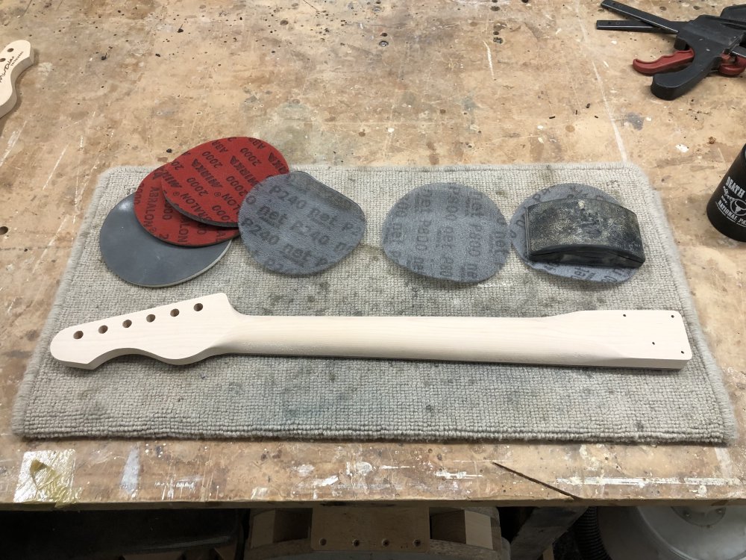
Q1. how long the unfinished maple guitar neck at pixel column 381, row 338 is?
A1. 0.656 metres.

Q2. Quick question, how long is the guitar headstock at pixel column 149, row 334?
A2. 0.203 metres.

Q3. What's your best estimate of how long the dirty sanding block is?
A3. 0.130 metres.

